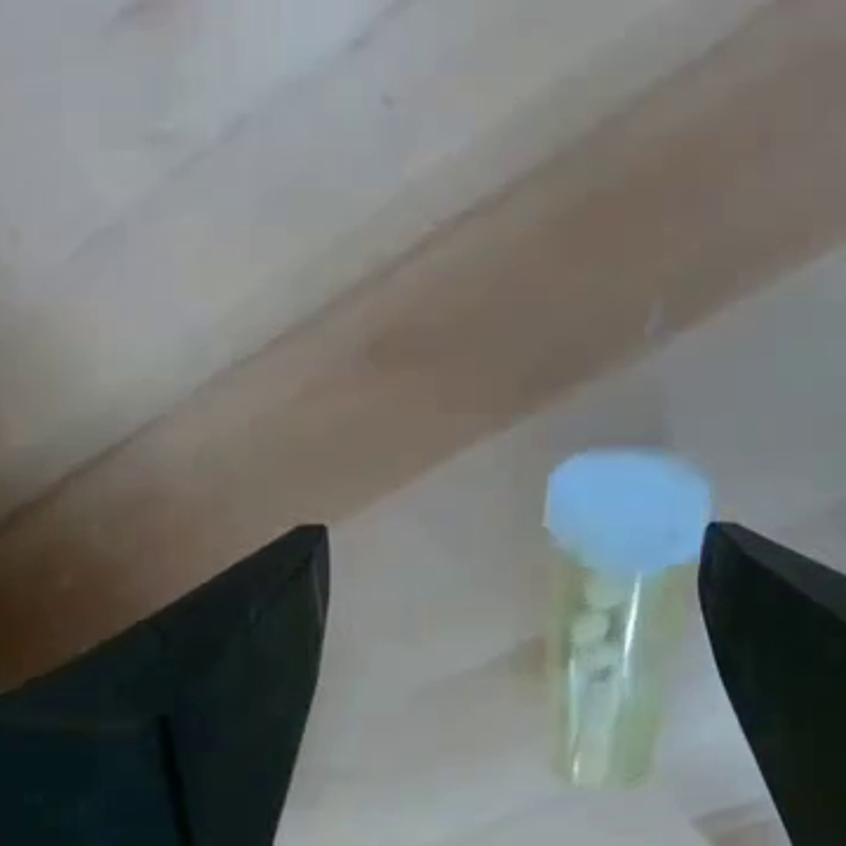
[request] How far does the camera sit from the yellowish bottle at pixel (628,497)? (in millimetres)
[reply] 134 mm
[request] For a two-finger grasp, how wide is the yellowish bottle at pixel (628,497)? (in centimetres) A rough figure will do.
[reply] 3 cm
